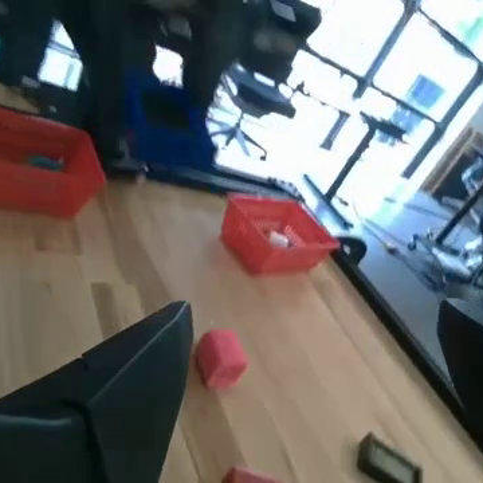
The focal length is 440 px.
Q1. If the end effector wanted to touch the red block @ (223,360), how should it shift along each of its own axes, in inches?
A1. left: 2.5 in, down: 6.7 in and forward: 8.6 in

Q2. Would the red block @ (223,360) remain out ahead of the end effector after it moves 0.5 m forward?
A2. no

